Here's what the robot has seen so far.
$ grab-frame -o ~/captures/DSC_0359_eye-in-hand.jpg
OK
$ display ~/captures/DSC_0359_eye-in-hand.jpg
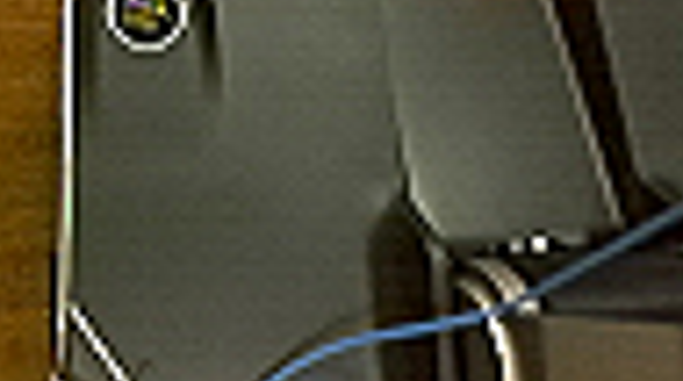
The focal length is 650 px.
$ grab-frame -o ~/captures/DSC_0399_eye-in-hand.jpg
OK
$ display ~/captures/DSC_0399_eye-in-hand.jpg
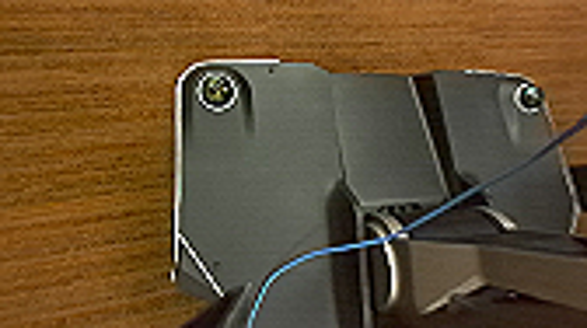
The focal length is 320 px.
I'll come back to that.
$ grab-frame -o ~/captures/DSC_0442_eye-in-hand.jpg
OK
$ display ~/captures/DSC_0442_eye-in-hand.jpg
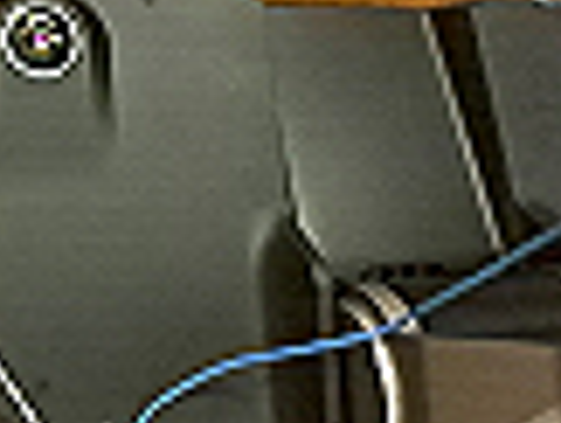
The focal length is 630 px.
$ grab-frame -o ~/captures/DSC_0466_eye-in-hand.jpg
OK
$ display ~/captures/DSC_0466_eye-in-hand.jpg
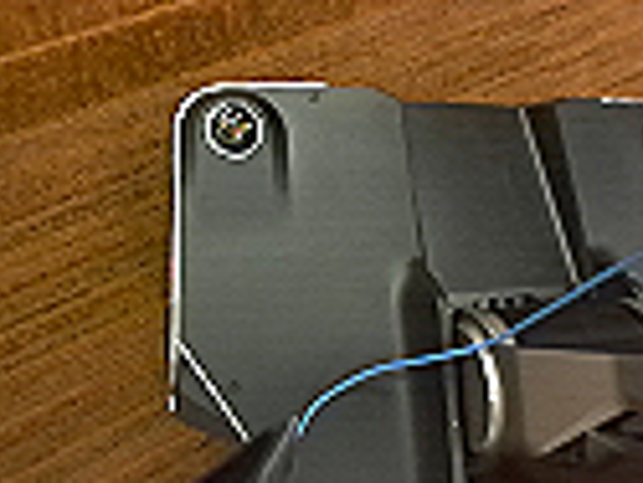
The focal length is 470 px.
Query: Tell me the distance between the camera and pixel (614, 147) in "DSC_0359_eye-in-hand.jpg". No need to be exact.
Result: 548 mm
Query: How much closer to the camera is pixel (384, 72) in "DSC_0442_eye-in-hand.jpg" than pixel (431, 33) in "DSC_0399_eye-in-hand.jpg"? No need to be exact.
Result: 293 mm
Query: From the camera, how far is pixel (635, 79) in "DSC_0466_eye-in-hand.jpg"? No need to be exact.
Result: 888 mm
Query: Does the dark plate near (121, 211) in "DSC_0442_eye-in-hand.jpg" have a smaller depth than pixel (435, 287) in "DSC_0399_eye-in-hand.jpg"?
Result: No
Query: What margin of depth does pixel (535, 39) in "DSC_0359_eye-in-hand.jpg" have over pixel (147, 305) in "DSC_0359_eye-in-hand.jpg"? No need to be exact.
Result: 167 mm
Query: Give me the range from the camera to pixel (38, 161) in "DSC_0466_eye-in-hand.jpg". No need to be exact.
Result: 702 mm
